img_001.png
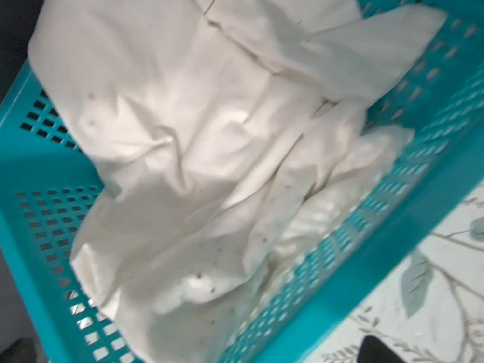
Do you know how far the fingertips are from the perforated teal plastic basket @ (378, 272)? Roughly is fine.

7 centimeters

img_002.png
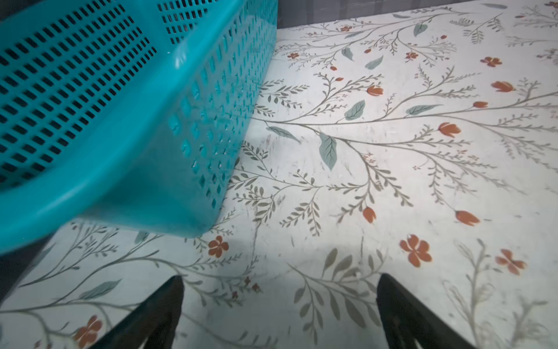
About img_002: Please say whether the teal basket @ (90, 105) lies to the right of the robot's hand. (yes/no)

No

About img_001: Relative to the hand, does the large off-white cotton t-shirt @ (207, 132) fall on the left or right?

Right

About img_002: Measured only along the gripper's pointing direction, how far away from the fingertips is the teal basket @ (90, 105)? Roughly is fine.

18 centimeters

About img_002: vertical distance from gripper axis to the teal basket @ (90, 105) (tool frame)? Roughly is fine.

5 centimeters up

